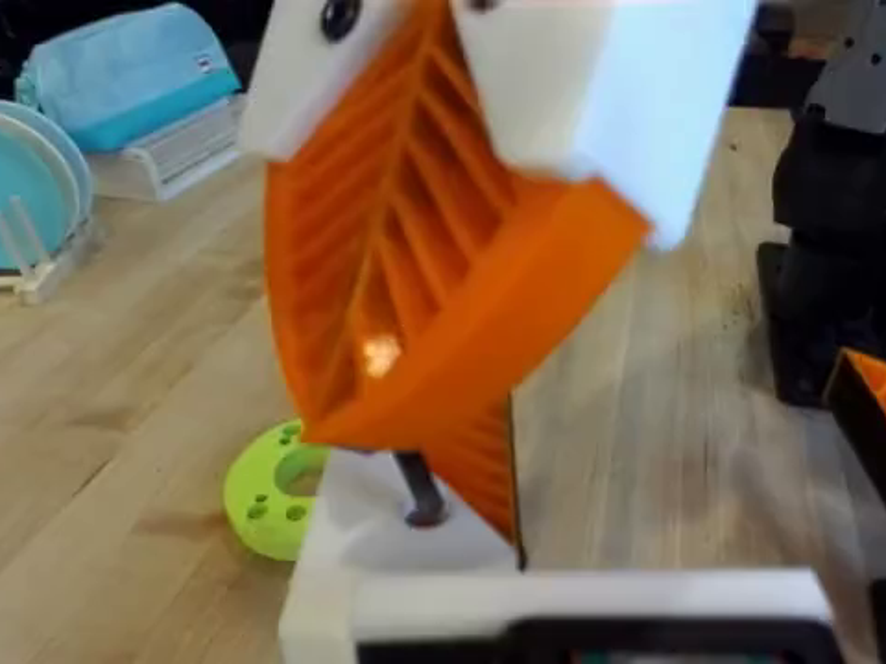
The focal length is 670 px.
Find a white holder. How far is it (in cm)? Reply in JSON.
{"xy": [45, 268], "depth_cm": 52.5}
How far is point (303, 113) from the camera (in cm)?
14.1
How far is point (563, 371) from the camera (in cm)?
44.7
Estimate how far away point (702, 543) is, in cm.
33.8
